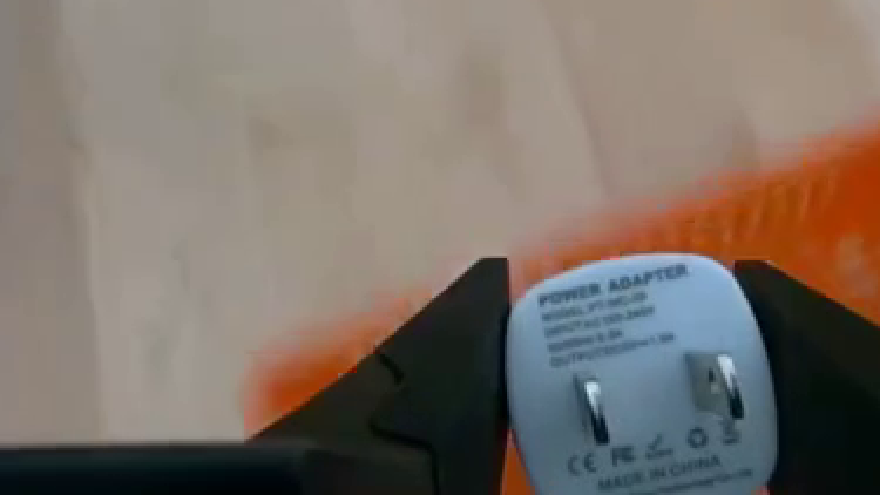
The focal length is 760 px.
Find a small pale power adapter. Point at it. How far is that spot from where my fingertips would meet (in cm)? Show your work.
Where the fingertips would meet: pixel (617, 289), depth ≈ 10.9 cm
Small pale power adapter: pixel (634, 392), depth ≈ 8.5 cm
Ahead = object depth - fingertip depth = 8.5 - 10.9 = -2.4 cm
Right of the fingertips ≈ 0.0 cm
Down from the fingertips ≈ 0.8 cm
Total distance = √(ahead² + right² + down²) = √((-2.4)² + 0.0² + 0.8²) = 2.5 cm
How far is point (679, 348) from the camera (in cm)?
8.7
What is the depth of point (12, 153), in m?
0.21
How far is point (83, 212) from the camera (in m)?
0.20
